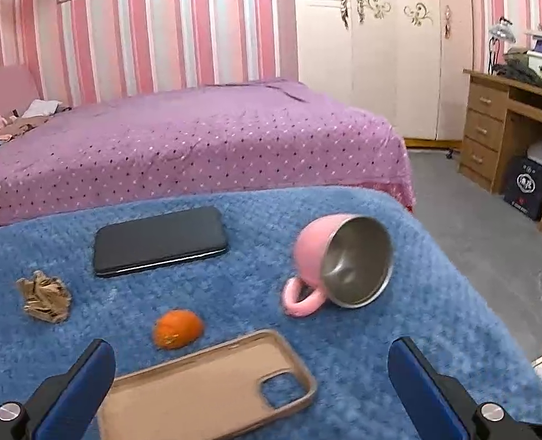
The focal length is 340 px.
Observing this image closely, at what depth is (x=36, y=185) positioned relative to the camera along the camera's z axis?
87.9 cm

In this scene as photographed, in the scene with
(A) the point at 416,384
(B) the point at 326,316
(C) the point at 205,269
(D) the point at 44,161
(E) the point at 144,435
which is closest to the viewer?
(A) the point at 416,384

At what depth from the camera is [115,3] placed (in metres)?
2.193

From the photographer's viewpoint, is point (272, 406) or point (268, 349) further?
point (268, 349)

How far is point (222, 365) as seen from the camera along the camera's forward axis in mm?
231

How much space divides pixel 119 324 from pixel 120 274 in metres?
0.074

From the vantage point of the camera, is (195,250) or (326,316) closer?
(326,316)

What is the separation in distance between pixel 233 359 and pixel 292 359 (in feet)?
0.147

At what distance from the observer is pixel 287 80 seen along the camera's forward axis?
2369mm

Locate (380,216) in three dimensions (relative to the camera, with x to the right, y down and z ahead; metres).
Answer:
(0.137, -0.006, 0.406)

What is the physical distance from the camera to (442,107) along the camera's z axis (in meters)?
2.435

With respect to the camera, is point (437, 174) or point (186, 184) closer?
point (186, 184)

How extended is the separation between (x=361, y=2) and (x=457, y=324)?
2.472 metres

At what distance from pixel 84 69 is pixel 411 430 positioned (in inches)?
124.73

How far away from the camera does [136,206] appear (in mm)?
432

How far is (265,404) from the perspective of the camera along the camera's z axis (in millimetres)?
202

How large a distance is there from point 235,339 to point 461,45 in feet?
9.846

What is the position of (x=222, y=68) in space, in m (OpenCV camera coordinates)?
(-0.396, -1.309, 2.653)

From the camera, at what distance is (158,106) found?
1544 millimetres

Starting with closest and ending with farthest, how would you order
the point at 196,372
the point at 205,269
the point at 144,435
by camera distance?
the point at 144,435
the point at 196,372
the point at 205,269

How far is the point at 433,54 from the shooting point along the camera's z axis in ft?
7.320

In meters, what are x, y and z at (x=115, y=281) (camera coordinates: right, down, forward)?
(-0.163, 0.063, 0.322)

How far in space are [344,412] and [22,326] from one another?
0.305 m
